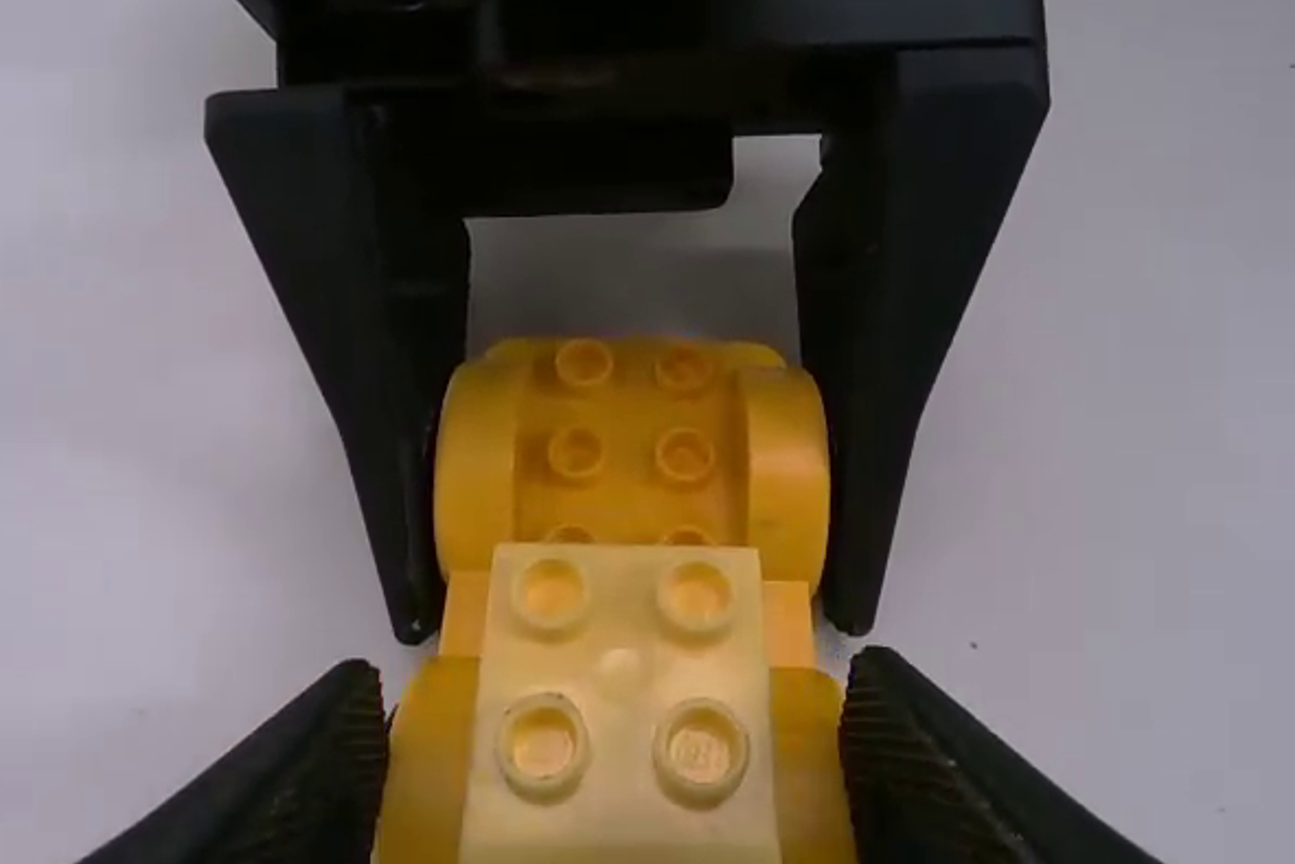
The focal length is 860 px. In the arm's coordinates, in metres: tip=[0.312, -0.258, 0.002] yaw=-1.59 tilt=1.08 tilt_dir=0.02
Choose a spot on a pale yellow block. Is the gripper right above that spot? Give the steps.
Pale yellow block: at (621, 779)
Going straight down, the gripper lands at: (617, 702)
Offset right in the image ≈ 0.000 m
Offset up in the image ≈ -0.008 m
Image right, in the arm's axes = (cos(yaw), sin(yaw)) = (cos(-1.59), sin(-1.59)) = (-0.019, -1.000)
Image up, in the arm's axes = (-sin(yaw), cos(yaw)) = (1.000, -0.019)
Move = offset right · image right + offset up · image up = 0.000 · (-0.019, -1.000) + (-0.008) · (1.000, -0.019) = (-0.008, 0.000) m
Target = tip + move = (0.312, -0.258) + (-0.008, 0.000) = (0.304, -0.258) m
Distance to move = √((-0.008)² + 0.000²) = 0.008 m
Lined up (within 0.02 m)? 0.008 < 0.02, so yes
